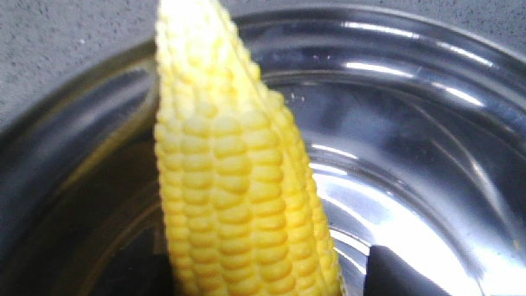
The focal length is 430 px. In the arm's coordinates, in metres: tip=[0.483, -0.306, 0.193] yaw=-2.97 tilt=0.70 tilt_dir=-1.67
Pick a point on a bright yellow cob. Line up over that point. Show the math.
Bright yellow cob: pixel (254, 261)
Where the gripper would land: (268, 276)
Offset right in the image: about -0.009 m
Offset up in the image: about 0.003 m
Image right, in the arm's axes = (cos(yaw), sin(yaw)) = (cos(-2.97), sin(-2.97)) = (-0.985, -0.171)
Image up, in the arm's axes = (-sin(yaw), cos(yaw)) = (0.171, -0.985)
Move = offset right * image right + offset up * image up = -0.009 * (-0.985, -0.171) + 0.003 * (0.171, -0.985) = (0.009, -0.001) m
Goal = tip + move = (0.483, -0.306) + (0.009, -0.001) = (0.492, -0.307) m
Length of the move = sqrt(0.009^2 + (-0.001)^2) = 0.009 m
Lined up to begin with (within 0.02 m)? 0.009 < 0.02, so yes
